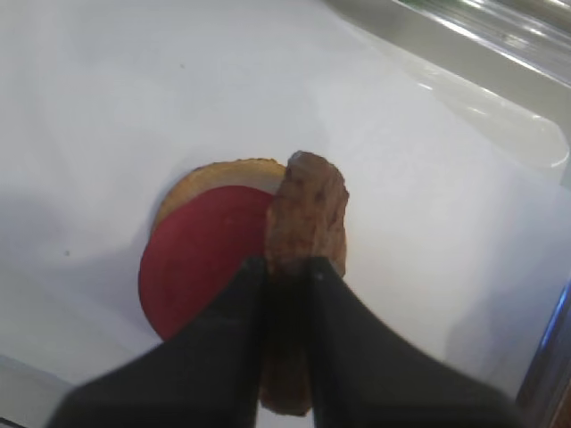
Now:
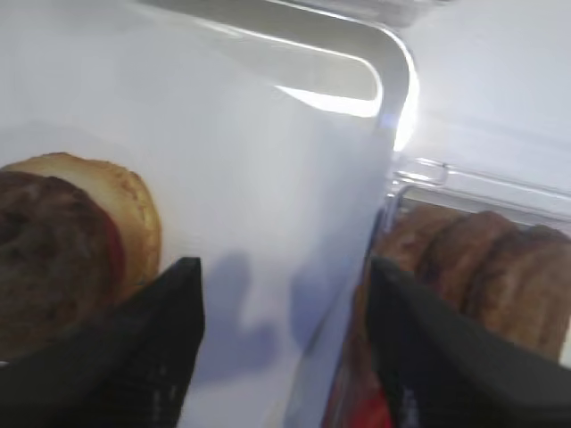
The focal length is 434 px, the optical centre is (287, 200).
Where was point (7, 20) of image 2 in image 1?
[238, 14]
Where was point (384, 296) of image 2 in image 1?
on the gripper
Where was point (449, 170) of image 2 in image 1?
out of view
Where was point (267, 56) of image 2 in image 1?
[477, 105]
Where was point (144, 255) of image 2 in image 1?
hidden
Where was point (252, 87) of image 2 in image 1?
[457, 132]
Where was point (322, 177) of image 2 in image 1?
[507, 234]
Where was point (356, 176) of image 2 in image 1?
[540, 239]
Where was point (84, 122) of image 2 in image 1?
[288, 131]
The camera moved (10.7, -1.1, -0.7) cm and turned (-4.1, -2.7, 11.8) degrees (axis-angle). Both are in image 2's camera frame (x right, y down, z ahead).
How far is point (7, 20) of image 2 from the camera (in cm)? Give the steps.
In image 1: (238, 14)
Lens distortion: small
With the camera's turn undone = (238, 14) rotated by (4.1, 2.7, -11.8) degrees = (216, -10)
Disparity in x = 216 - 7 = 209 px
Pixels from centre = 216 - 287 = -71 px
Depth = (focal length · move right - pixels from centre · move ahead) / disparity = (434 · 10.7 - (-71) · (-0.7)) / 209 = (4643.8 - 49.7) / 209 = 4594.1 / 209 = 22.0 cm
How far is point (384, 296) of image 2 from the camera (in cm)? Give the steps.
In image 1: it moves with the camera, so can't triangulate
Depth by eye ≈ 10.3 cm
